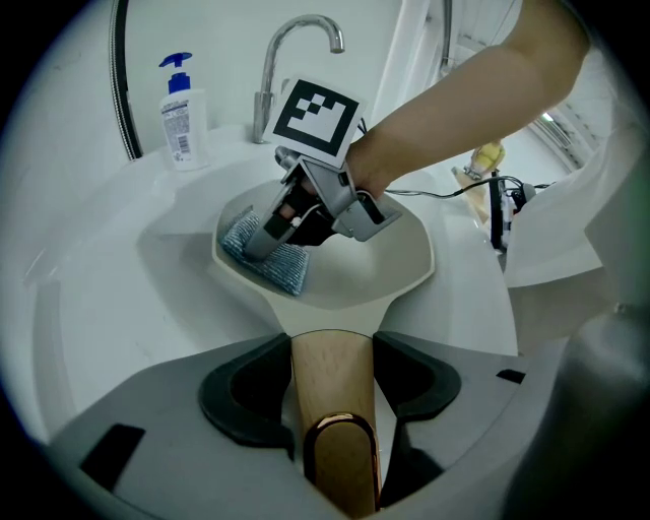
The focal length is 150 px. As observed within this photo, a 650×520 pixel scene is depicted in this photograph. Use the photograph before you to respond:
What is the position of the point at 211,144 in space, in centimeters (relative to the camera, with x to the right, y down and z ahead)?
(-22.2, -21.8, 20.9)

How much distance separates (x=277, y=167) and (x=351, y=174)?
0.23 metres

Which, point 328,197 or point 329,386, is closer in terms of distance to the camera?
point 329,386

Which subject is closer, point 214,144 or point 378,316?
point 378,316

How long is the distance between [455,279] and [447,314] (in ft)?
0.17

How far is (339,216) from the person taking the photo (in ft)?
0.50

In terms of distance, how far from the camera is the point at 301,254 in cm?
21.7

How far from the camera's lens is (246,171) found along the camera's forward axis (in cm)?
22.8

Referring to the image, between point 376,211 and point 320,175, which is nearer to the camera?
point 320,175

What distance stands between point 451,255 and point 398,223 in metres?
0.10

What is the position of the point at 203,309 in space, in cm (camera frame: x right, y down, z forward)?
(-15.0, 6.1, 15.0)

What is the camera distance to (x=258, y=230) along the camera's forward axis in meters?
0.14

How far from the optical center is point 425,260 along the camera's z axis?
17.1 cm

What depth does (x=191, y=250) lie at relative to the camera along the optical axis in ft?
0.57

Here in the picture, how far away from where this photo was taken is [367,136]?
0.368 feet

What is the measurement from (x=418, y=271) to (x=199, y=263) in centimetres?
28.4

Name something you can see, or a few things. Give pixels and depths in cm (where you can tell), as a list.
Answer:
- wooden handle (327,350): 7.8 cm
- blue-capped soap bottle (180,107)
- scrubber (279,266): 19.3 cm
- chrome tap (269,71)

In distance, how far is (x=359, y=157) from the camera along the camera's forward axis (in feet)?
0.39
